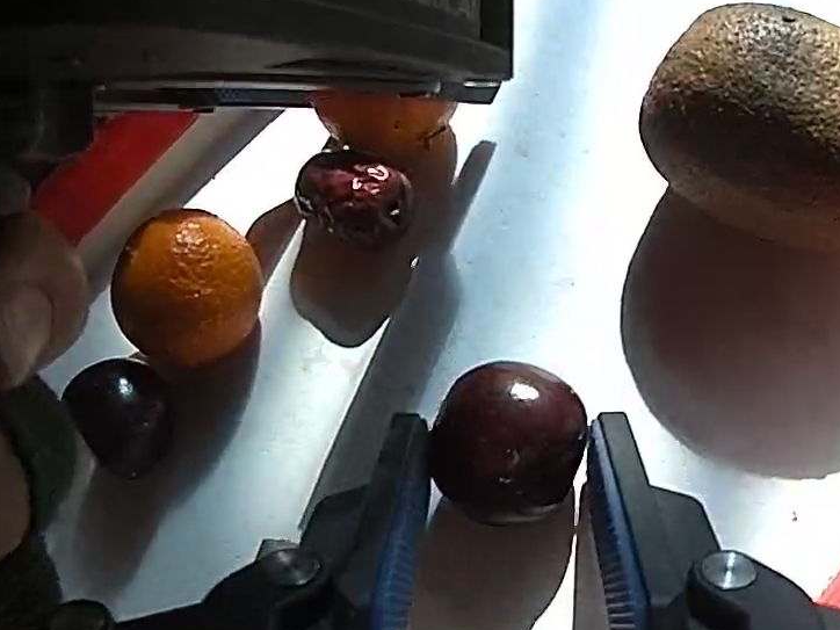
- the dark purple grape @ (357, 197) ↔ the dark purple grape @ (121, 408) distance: 71 millimetres.
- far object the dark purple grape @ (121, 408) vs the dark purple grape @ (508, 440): The dark purple grape @ (121, 408).
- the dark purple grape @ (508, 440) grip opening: 25 millimetres.
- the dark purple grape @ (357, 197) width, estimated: 20 millimetres.
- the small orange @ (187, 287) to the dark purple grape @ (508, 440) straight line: 76 millimetres.
